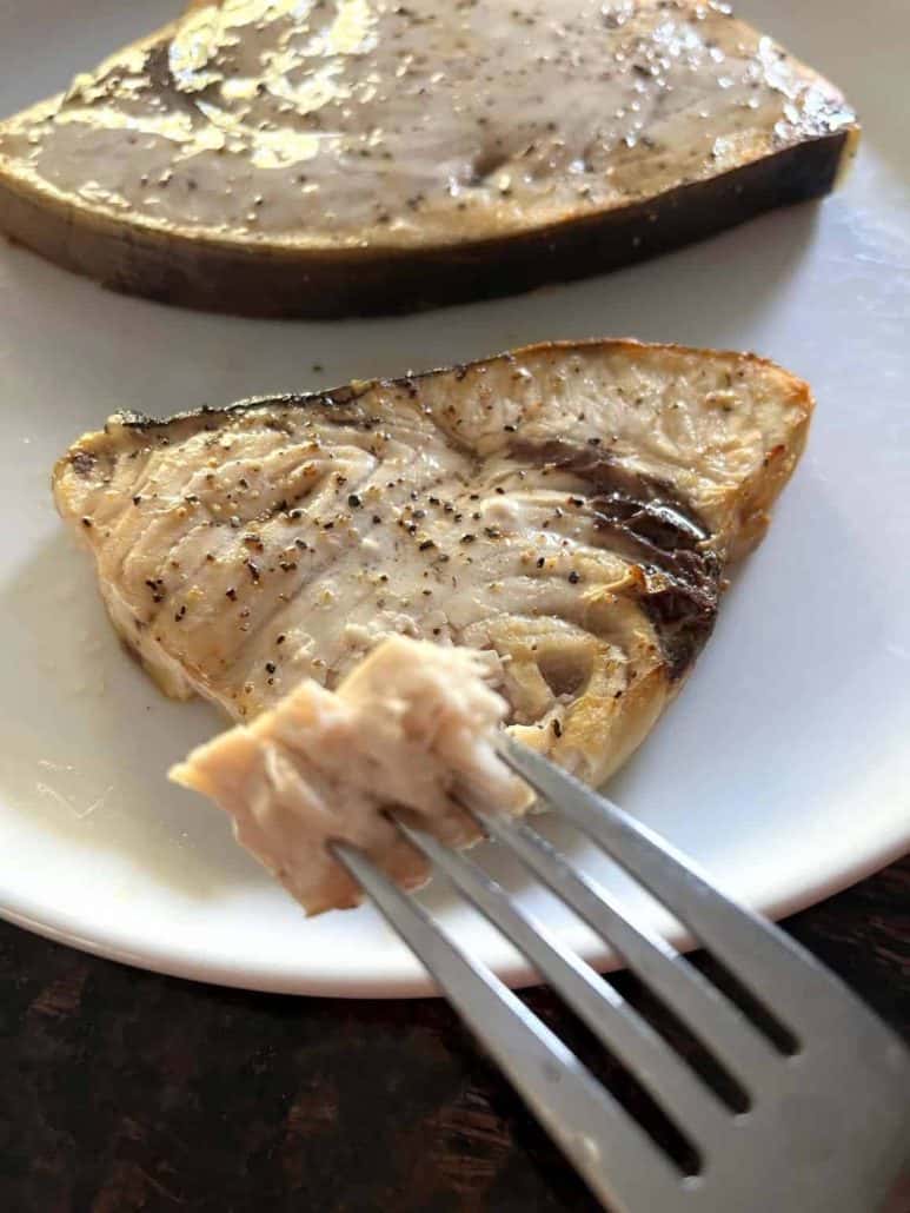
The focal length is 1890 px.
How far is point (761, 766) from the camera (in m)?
0.290
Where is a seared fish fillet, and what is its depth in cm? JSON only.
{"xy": [447, 529], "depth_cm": 29.3}
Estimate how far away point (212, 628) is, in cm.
28.4
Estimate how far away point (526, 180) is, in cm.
34.4
